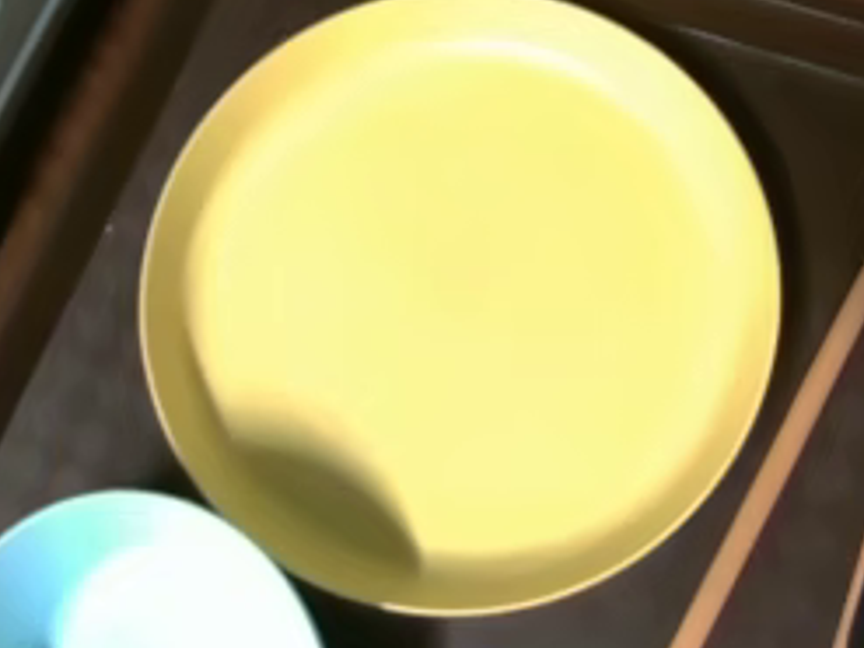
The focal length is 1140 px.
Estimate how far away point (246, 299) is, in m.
0.361
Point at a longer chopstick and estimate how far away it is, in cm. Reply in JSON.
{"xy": [841, 334], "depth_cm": 31.1}
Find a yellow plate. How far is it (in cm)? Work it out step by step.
Location: (463, 271)
Endpoints: (141, 301), (778, 301)
Apparent size = 778 - 141 = 637 px
Actual size ≈ 18.6 cm
Depth = focal length * actual size / apparent size = 1140 * 18.6 / 637 = 33.3 cm
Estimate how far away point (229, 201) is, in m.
0.368
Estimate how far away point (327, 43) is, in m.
0.363
